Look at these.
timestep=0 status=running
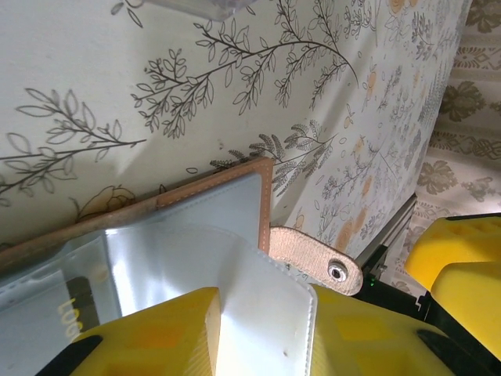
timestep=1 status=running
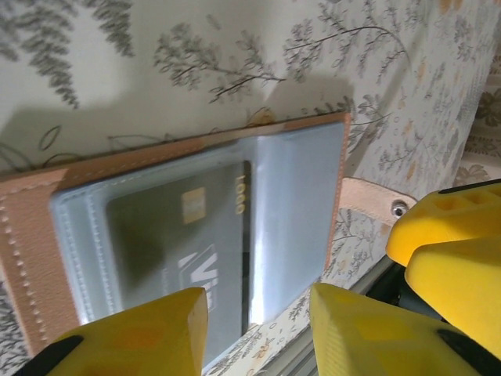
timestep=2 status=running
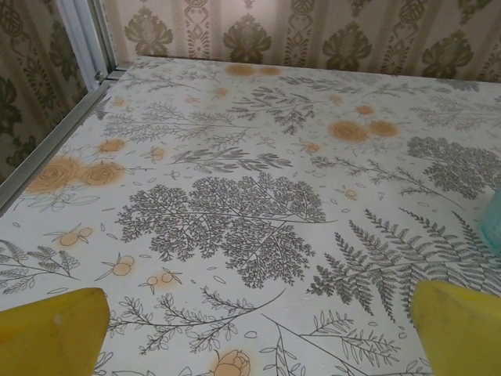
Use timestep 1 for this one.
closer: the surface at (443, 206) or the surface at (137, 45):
the surface at (137, 45)
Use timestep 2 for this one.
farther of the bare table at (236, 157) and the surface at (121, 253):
the bare table at (236, 157)
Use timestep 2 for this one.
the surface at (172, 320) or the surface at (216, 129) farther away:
the surface at (216, 129)
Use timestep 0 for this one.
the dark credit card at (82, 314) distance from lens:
8 cm
